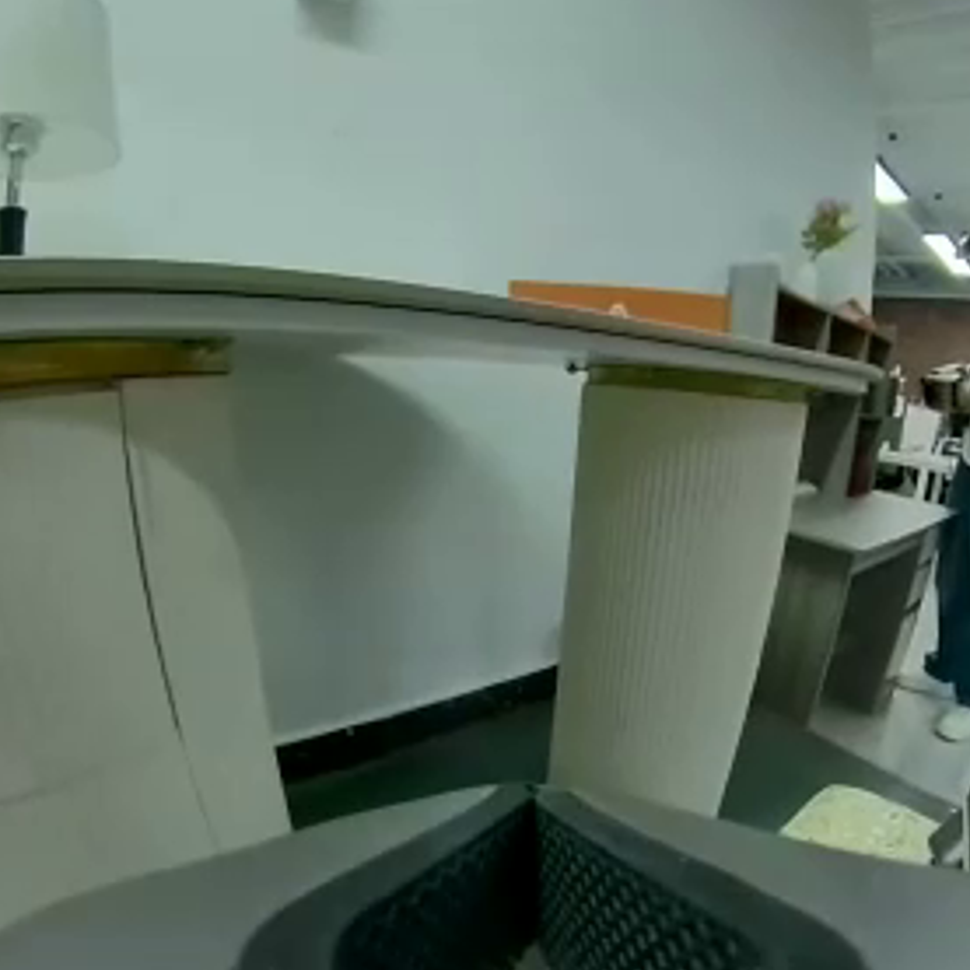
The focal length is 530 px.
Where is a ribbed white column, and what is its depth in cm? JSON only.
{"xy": [681, 474], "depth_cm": 54.8}
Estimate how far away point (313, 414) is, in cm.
74.4
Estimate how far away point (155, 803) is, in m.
0.30
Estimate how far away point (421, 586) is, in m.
0.93
